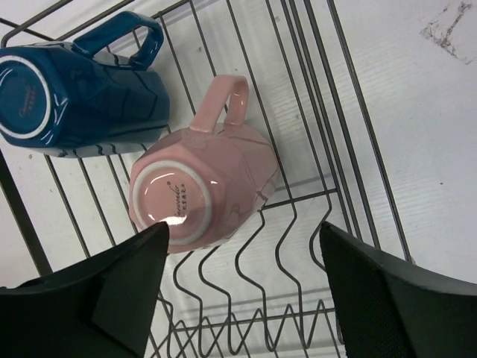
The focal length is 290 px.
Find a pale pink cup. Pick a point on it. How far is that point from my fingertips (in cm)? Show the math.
Where the fingertips would meet: at (241, 219), depth ≈ 14.9 cm
Pale pink cup: at (207, 175), depth ≈ 15.1 cm
Forward = object depth − fingertip depth = 15.1 − 14.9 = 0.2 cm
Right of the fingertips ≈ -1.8 cm
Down from the fingertips ≈ -2.2 cm
Distance = √(forward² + right² + down²) = √(0.2² + (-1.8)² + (-2.2)²) = 2.8 cm
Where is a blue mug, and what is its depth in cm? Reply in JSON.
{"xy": [77, 100], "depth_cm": 17.1}
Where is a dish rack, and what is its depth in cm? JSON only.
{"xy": [250, 296], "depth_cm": 31.1}
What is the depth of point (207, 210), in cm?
15.3
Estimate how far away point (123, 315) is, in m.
0.10
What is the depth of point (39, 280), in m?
0.08
